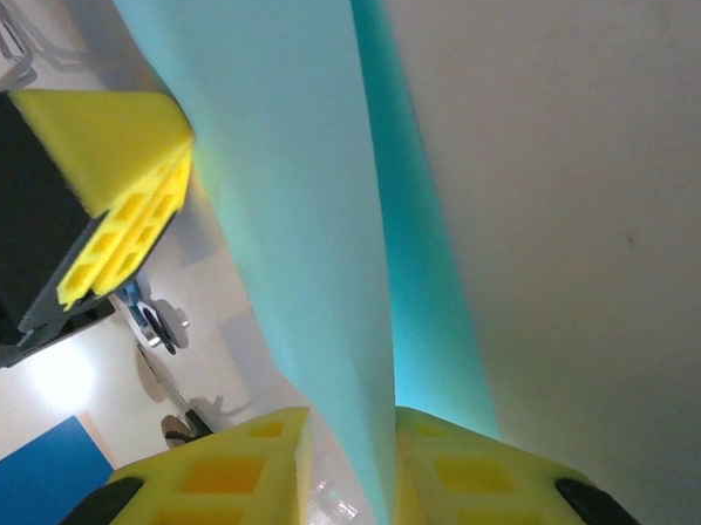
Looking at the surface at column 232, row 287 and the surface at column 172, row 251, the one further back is the surface at column 172, row 251.
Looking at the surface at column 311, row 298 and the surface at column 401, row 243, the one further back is the surface at column 311, row 298.
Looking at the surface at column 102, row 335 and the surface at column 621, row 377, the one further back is the surface at column 102, row 335.
